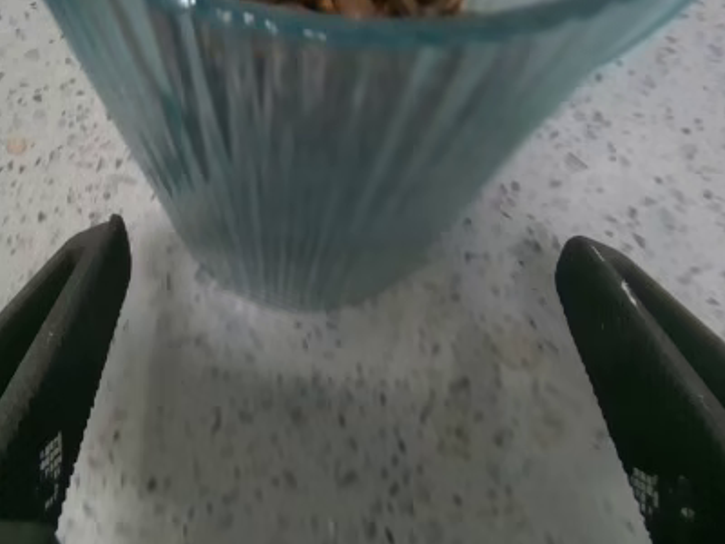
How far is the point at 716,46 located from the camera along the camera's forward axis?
20.3 cm

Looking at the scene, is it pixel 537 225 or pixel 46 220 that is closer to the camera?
pixel 46 220

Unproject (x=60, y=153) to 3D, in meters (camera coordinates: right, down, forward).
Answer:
(-0.083, -0.033, 0.152)

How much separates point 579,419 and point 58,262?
125mm

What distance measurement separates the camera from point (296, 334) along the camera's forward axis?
0.482 feet

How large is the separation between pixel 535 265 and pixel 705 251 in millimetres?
50

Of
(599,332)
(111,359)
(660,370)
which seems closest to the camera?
(660,370)

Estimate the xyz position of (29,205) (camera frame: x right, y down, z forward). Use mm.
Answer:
(-88, -18, 146)

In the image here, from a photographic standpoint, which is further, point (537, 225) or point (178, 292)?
point (537, 225)

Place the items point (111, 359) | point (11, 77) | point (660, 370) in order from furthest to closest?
point (11, 77) → point (111, 359) → point (660, 370)

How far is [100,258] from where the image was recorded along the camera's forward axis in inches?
4.04

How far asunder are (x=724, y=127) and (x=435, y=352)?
0.118 meters

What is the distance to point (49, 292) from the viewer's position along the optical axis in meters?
0.094

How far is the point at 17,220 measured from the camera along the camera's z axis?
0.473 feet

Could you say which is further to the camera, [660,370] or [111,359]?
[111,359]

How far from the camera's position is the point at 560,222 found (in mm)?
171

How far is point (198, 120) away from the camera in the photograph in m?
0.063

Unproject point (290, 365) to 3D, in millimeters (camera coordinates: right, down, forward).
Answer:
(-18, 23, 144)

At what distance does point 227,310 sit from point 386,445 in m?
0.051

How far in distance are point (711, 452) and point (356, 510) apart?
0.252 feet

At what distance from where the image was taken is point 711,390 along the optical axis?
0.092 meters

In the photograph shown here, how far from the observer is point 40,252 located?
0.142 metres

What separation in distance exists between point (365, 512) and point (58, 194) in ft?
0.367
